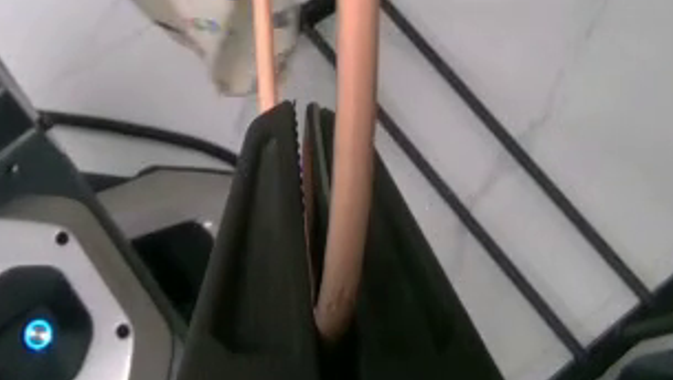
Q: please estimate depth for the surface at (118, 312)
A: 36.0 centimetres
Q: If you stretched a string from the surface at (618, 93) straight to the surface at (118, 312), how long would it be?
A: 110.5 centimetres
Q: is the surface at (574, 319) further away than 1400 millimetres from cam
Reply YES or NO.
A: NO
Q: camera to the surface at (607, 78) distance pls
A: 127.6 centimetres
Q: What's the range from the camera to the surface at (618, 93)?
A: 126.9 centimetres
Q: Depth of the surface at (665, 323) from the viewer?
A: 98.5 centimetres
